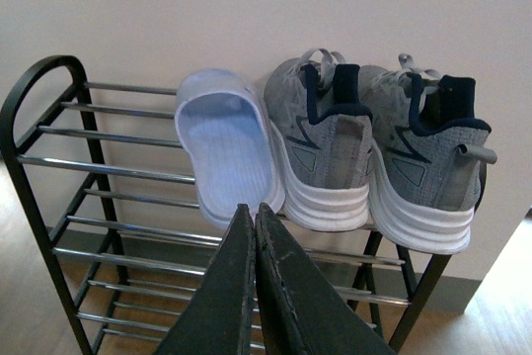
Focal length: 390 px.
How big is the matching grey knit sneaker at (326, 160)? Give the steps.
Physical size ≈ 17.5 cm
Endpoints: (308, 51), (339, 230)
Size in pixels = √((339 − 308)² + (230 − 51)²) = 182 px
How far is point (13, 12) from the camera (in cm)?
56.2
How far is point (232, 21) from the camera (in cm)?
52.2
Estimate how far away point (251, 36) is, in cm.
53.0
